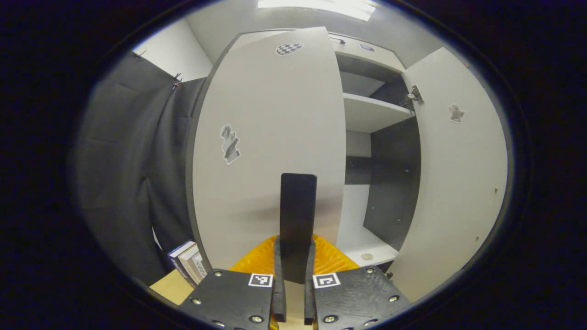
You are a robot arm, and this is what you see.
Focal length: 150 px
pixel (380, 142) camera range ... 13.0 cm
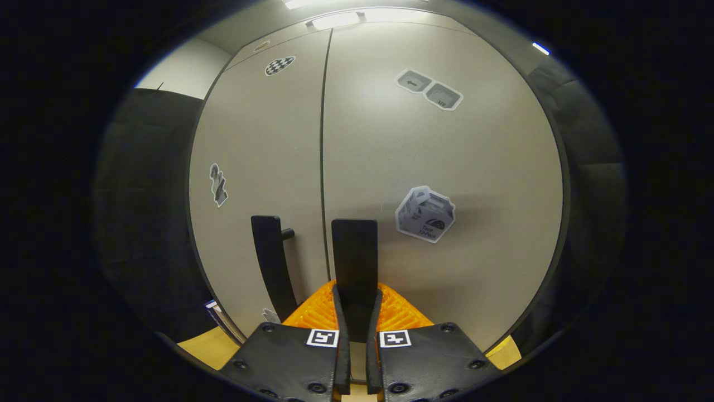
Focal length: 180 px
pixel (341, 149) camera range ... 14.9 cm
